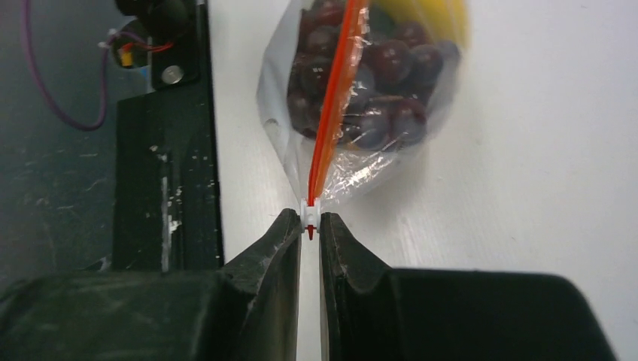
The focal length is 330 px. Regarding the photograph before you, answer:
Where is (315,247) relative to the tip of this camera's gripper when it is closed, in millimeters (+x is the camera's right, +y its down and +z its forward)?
(2, 56, 203)

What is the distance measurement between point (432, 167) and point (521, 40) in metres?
0.194

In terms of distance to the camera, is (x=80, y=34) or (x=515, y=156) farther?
(x=80, y=34)

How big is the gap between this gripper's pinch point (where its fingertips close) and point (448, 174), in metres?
0.251

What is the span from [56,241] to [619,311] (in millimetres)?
613

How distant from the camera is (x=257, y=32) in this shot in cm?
45.1

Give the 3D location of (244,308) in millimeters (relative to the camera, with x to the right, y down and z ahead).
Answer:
(-10, 18, 45)

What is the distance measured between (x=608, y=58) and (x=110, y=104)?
625 millimetres

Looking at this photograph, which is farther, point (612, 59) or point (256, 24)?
point (256, 24)

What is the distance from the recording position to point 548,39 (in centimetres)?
37.9

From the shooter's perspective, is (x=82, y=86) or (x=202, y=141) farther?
(x=82, y=86)

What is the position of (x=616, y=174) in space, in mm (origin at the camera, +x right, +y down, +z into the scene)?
(304, -5, 325)

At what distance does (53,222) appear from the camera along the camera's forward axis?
412 mm

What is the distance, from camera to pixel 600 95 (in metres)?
0.350

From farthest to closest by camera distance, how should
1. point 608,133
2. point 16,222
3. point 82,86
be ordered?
1. point 82,86
2. point 16,222
3. point 608,133

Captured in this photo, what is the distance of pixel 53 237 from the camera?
0.405 meters

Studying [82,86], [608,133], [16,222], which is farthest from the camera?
[82,86]

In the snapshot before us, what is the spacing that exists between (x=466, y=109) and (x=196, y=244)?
0.348 metres

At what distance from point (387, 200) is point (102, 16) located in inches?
20.57

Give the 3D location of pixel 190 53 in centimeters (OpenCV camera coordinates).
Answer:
(-17.4, -17.5, 44.7)

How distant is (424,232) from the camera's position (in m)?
0.338

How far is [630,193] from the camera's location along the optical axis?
12.51 inches

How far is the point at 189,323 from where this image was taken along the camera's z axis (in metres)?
0.030

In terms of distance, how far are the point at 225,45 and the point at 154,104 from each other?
127 millimetres

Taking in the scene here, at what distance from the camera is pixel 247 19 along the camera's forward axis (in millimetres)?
461

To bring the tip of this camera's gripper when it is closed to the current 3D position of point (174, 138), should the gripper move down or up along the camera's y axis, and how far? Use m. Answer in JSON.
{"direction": "up", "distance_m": 0.071}

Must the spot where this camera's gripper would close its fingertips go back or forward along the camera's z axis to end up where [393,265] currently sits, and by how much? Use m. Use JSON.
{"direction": "forward", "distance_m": 0.185}
